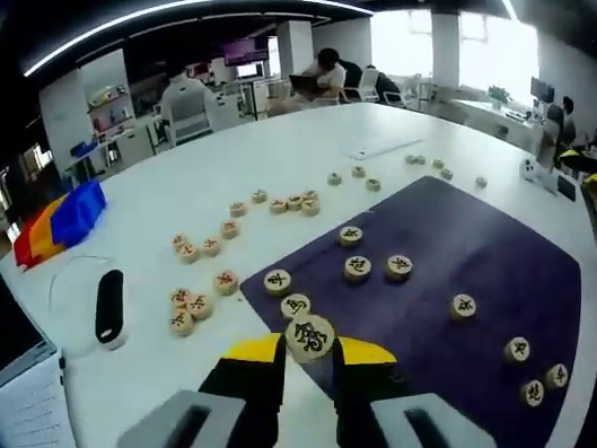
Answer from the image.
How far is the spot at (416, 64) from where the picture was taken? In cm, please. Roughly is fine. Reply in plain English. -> The camera is 372 cm from the spot at (416, 64).
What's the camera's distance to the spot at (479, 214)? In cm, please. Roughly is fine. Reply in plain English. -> Looks like 30 cm.
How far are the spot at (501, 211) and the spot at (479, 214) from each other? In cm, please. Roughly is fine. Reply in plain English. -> roughly 6 cm
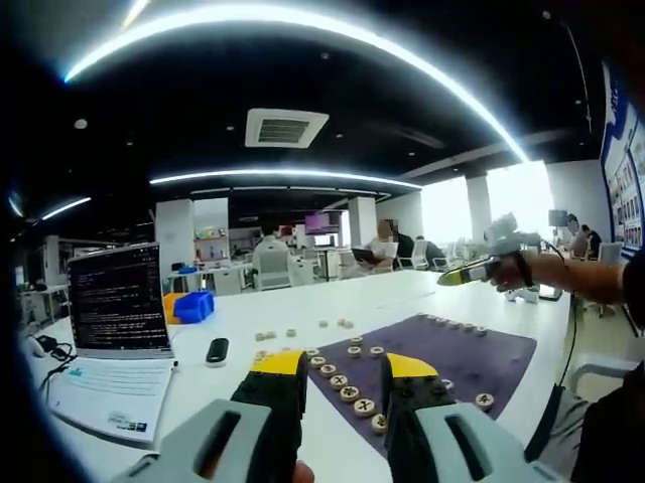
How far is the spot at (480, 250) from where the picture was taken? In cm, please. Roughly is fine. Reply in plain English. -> The camera is 416 cm from the spot at (480, 250).
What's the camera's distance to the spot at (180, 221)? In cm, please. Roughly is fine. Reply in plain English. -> Looks like 408 cm.
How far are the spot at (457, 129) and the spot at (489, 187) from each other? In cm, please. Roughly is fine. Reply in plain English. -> roughly 209 cm
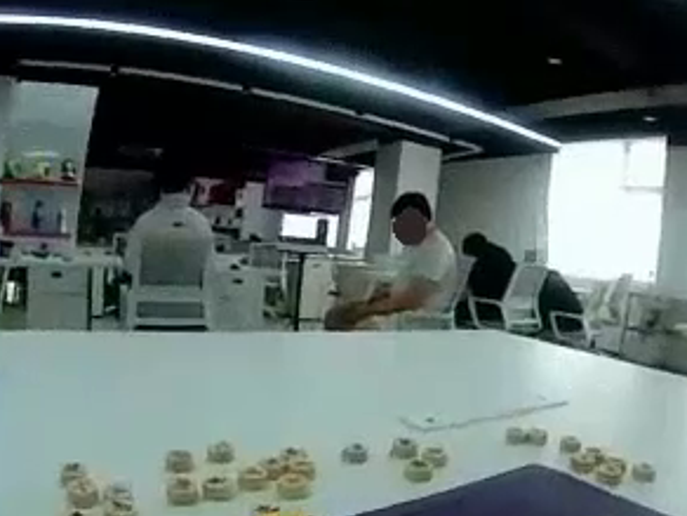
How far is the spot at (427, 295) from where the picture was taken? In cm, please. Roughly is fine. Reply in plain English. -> The camera is 262 cm from the spot at (427, 295).
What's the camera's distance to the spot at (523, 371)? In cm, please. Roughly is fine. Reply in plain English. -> Looks like 90 cm.
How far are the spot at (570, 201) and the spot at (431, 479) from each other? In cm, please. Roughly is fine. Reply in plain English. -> roughly 574 cm
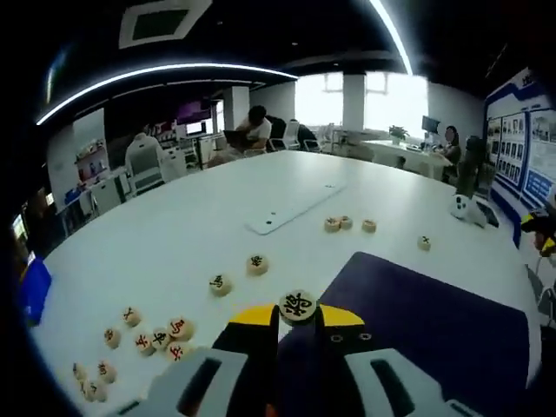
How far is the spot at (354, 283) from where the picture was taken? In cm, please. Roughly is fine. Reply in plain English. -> The camera is 20 cm from the spot at (354, 283).
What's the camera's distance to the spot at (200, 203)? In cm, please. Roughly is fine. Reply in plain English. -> Looks like 41 cm.
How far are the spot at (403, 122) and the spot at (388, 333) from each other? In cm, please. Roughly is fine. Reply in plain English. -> roughly 478 cm
